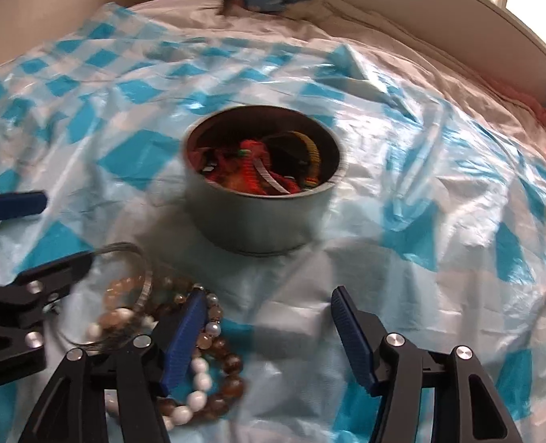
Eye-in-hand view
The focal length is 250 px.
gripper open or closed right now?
Open, jaws apart
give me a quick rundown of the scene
A grey round container holding red and dark stringy items sits on a crinkled blue and white checked plastic sheet. Brown and white beads and a thin metal ring lie in front of it, partly hidden by the black gripper. Beige fabric is bunched up at the back.
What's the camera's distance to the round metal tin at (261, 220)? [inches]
4.8
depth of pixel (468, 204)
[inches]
6.3
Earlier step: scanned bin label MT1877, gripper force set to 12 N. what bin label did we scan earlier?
The scanned bin label was MT1877.
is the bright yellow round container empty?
It's grey, and not empty
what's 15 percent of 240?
15 percent of 240 is 36.
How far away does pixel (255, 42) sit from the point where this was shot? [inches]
16.7
